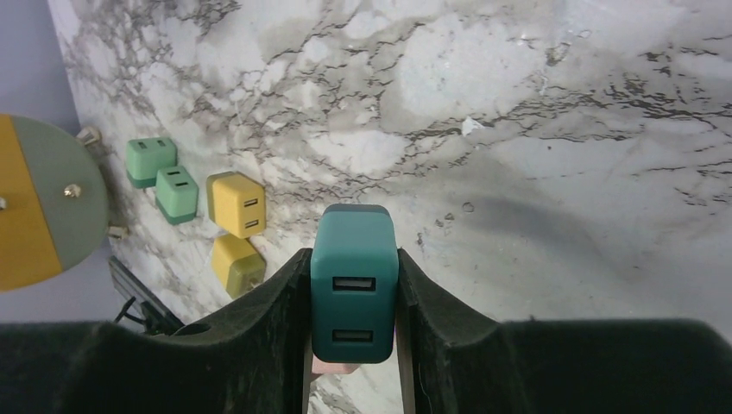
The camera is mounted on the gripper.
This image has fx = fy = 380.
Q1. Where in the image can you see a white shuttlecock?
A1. I can't spot any white shuttlecock.

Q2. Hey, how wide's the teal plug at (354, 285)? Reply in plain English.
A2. From the image, the width of the teal plug at (354, 285) is estimated at 2.5 centimeters.

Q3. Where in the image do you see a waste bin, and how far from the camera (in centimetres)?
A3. I don't see a waste bin.

